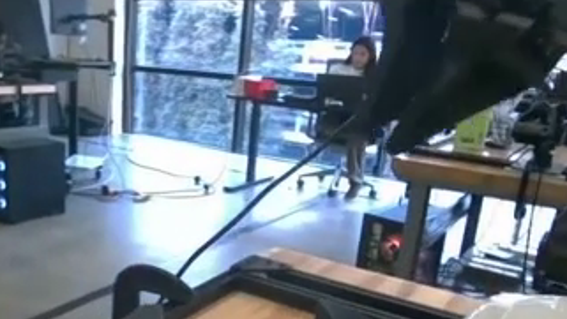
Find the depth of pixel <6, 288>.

About 2.50 m.

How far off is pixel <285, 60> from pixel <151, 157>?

About 1.47 m, straight-line.

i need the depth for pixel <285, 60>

The depth is 5.00 m.

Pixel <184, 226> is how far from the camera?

Close to 3.68 m.

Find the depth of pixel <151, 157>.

Depth: 5.19 m.

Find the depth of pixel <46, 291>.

Depth: 2.51 m.

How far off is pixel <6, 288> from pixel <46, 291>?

Estimated: 0.20 m.

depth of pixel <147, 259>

The camera is 3.05 m from pixel <147, 259>.

